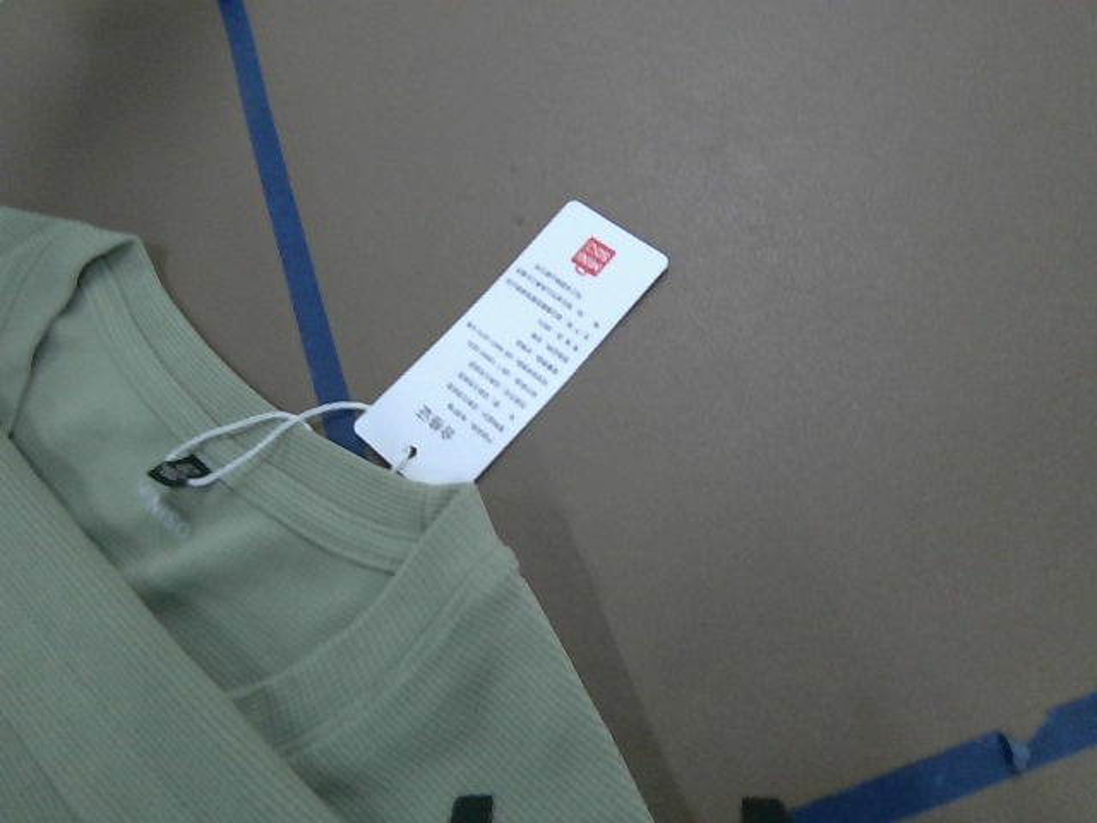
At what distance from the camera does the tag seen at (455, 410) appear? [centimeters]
approximately 23.4 cm
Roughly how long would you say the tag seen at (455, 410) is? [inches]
approximately 3.9 in
